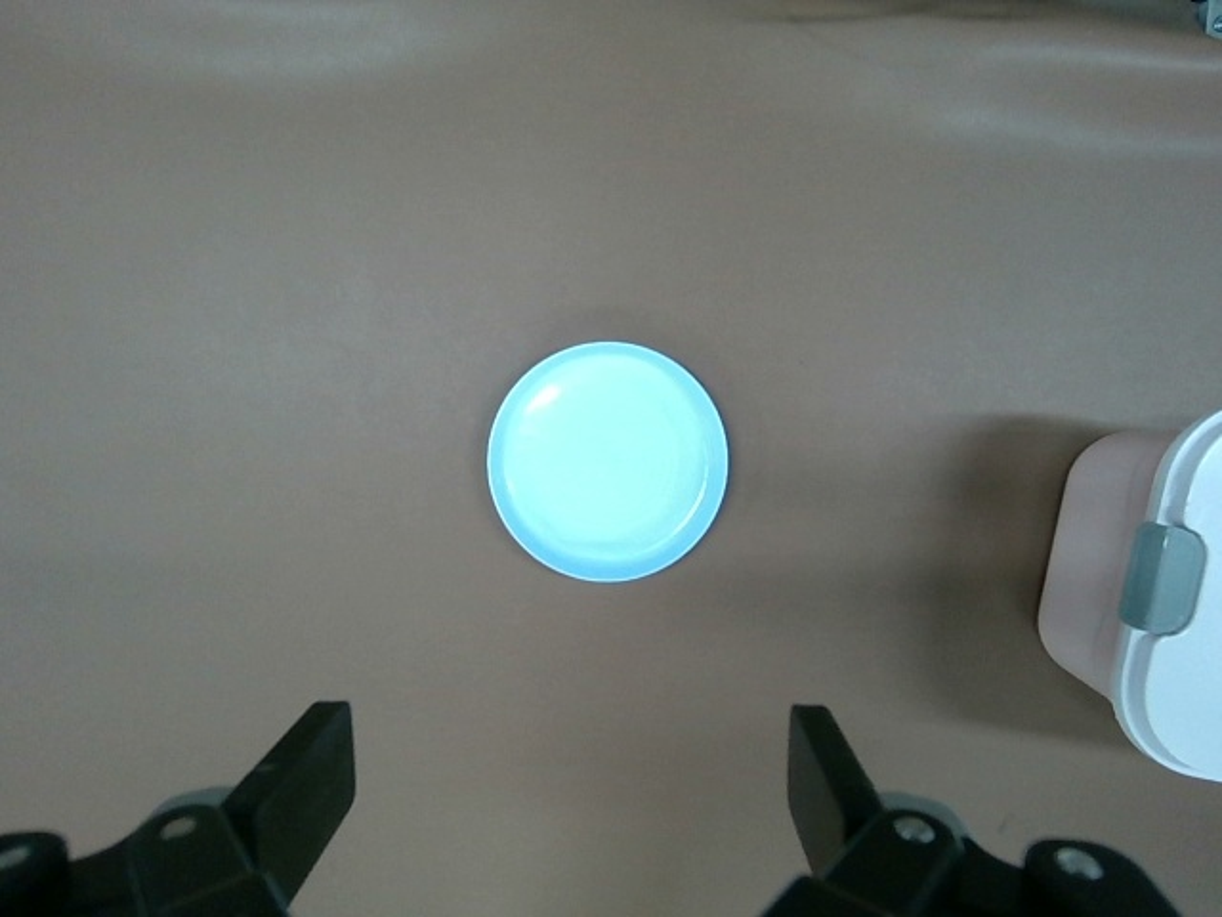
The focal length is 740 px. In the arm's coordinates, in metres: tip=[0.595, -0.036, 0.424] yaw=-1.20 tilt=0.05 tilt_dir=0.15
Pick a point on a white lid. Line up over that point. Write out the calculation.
White lid: pixel (1169, 667)
Going straight down, the gripper lands at: (599, 525)
Error right in the image ≈ 0.347 m
Error up in the image ≈ -0.077 m
Image right, in the arm's axes = (cos(yaw), sin(yaw)) = (cos(-1.20), sin(-1.20)) = (0.362, -0.932)
Image up, in the arm's axes = (-sin(yaw), cos(yaw)) = (0.932, 0.362)
Move = error right * image right + error up * image up = 0.347 * (0.362, -0.932) + (-0.077) * (0.932, 0.362) = (0.054, -0.351) m
New position = tip + move = (0.595, -0.036) + (0.054, -0.351) = (0.649, -0.387) m
Distance to move = sqrt(0.054^2 + (-0.351)^2) = 0.355 m
Already lined up (within 0.02 m)? 0.355 >= 0.02, so no
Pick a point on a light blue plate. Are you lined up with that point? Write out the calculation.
Light blue plate: pixel (608, 457)
Going straight down, the gripper lands at: (599, 525)
Error right in the image ≈ 0.008 m
Error up in the image ≈ 0.054 m
Image right, in the arm's axes = (cos(yaw), sin(yaw)) = (cos(-1.20), sin(-1.20)) = (0.362, -0.932)
Image up, in the arm's axes = (-sin(yaw), cos(yaw)) = (0.932, 0.362)
Move = error right * image right + error up * image up = 0.008 * (0.362, -0.932) + 0.054 * (0.932, 0.362) = (0.053, 0.012) m
New position = tip + move = (0.595, -0.036) + (0.053, 0.012) = (0.648, -0.024) m
Distance to move = sqrt(0.053^2 + 0.012^2) = 0.054 m
Lined up (within 0.02 m)? 0.054 >= 0.02, so no
